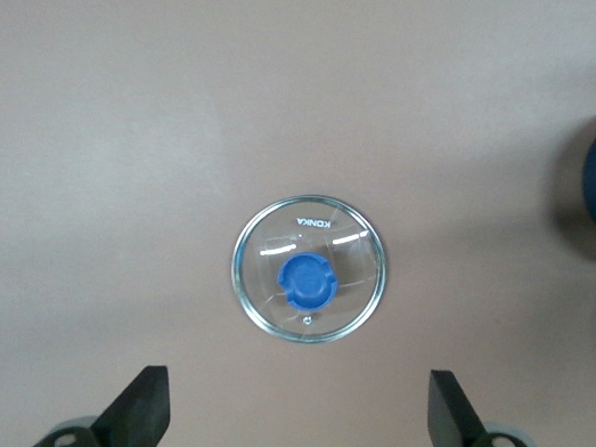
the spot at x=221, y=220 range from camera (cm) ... 50
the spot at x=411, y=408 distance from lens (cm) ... 52
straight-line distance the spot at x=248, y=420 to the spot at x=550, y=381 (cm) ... 36
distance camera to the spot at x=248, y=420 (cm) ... 53
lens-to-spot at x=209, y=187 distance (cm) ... 50
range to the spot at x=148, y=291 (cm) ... 52
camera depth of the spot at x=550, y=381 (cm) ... 50
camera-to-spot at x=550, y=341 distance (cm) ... 49
